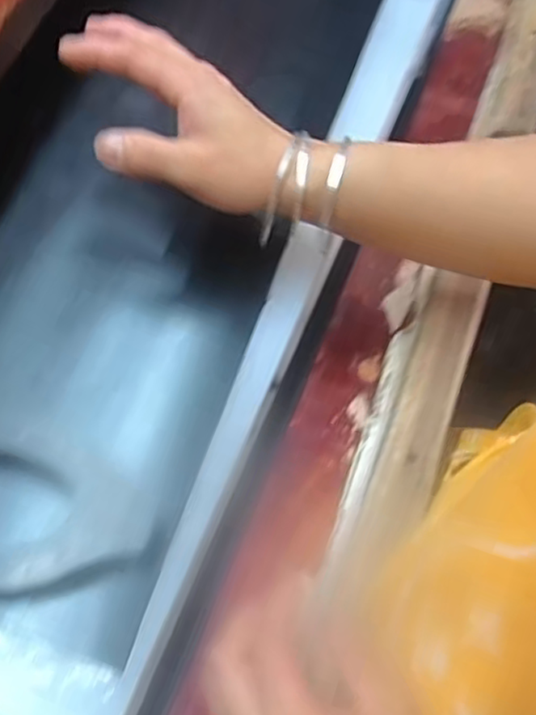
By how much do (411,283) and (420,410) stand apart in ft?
0.358

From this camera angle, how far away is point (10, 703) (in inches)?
10.24

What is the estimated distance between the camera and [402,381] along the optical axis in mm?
410

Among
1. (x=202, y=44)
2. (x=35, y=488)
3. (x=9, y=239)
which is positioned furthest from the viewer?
(x=202, y=44)

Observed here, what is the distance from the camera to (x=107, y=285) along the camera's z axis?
38.7cm

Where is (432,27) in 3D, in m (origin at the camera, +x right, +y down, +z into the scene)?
(0.123, -0.260, 0.576)

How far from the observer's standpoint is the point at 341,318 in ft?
1.469

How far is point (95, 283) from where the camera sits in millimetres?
385

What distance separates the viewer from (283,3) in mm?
561

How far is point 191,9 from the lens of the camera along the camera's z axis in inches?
22.67

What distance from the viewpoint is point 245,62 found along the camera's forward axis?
1.947 ft

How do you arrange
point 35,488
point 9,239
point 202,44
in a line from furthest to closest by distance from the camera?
point 202,44 → point 9,239 → point 35,488

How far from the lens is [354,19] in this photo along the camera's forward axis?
0.561 meters

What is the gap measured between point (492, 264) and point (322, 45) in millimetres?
294

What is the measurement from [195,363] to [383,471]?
126 millimetres

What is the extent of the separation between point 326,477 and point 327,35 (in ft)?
1.255

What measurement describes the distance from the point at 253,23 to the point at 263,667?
52.0cm

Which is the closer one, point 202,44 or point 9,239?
point 9,239

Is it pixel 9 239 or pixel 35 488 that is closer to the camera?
pixel 35 488

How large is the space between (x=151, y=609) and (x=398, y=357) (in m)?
0.236

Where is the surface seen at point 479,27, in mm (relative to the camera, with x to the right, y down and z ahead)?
(171, -277, 622)

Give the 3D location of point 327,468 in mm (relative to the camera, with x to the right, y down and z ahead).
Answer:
(33, 71, 393)
